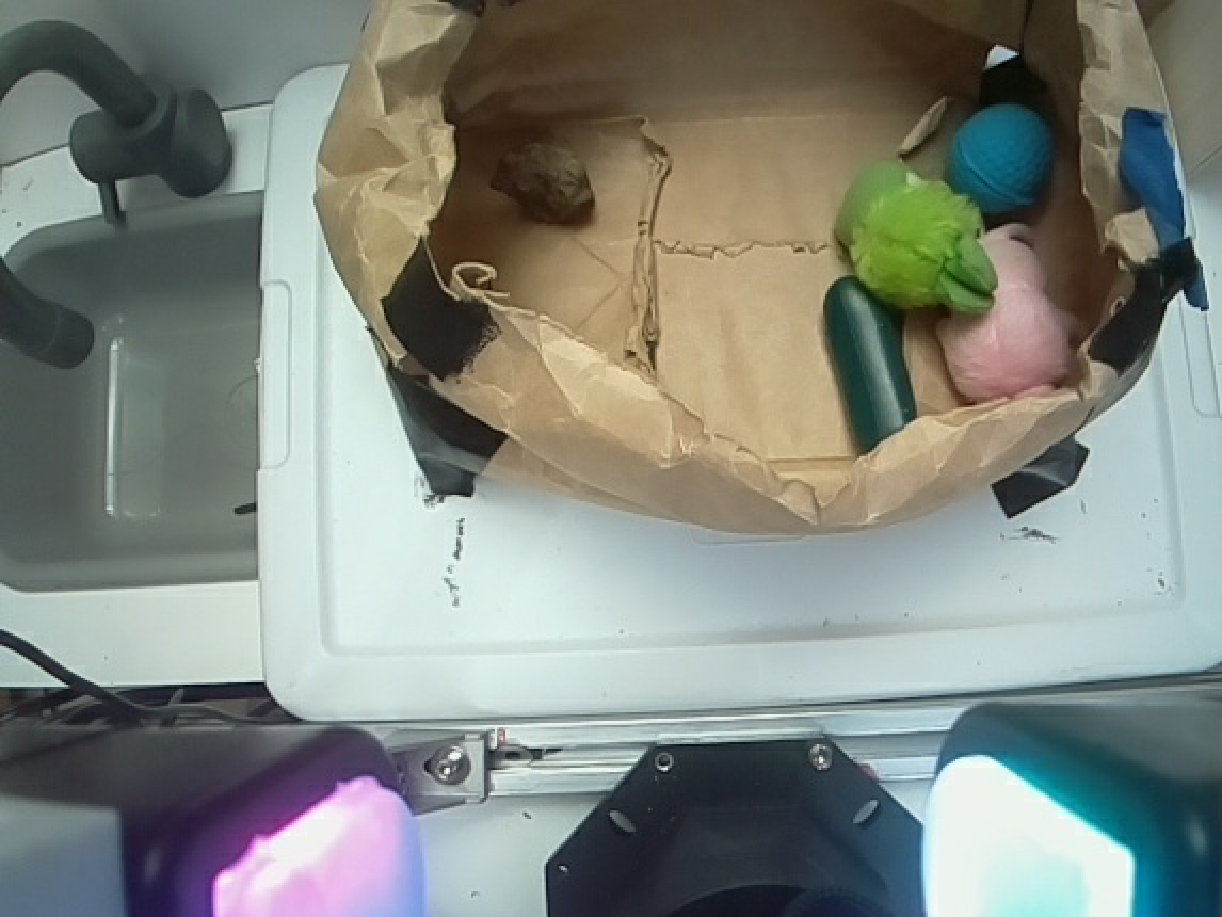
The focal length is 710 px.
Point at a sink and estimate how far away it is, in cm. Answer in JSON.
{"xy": [131, 425], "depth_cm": 32.6}
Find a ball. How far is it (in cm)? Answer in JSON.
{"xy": [1003, 156], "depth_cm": 25.8}
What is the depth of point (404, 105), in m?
0.198
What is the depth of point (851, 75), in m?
0.298
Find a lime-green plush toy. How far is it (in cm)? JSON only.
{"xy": [918, 237], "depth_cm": 24.1}
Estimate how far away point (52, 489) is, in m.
0.316
